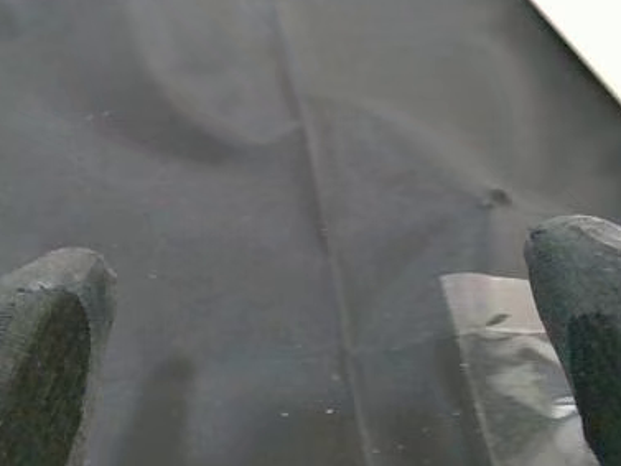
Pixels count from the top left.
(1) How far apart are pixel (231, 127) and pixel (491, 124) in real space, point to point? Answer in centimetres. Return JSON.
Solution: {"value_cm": 10.7}
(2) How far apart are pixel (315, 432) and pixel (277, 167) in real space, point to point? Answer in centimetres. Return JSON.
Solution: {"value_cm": 10.7}
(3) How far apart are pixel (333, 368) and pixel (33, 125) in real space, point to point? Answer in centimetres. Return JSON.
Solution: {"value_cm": 16.3}
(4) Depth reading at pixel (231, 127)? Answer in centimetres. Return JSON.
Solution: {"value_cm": 27.1}
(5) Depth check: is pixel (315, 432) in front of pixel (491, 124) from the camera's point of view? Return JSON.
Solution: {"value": true}
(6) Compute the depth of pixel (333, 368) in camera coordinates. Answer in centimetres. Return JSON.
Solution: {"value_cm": 19.8}
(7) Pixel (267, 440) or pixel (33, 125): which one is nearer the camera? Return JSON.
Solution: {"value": "pixel (267, 440)"}
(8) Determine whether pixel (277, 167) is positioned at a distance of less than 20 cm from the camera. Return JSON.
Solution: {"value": false}
